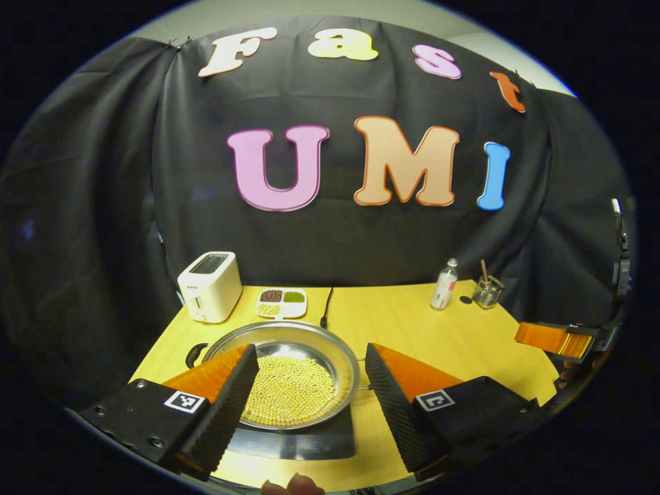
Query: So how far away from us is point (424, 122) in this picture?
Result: about 20.2in
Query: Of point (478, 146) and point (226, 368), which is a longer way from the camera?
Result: point (478, 146)
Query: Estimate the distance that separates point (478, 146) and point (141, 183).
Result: about 44.7in
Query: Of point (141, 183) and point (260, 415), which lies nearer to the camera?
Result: point (260, 415)
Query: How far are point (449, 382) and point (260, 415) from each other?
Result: about 13.3in
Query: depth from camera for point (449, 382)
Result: about 3.1in
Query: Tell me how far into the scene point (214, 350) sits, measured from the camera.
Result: about 12.9in
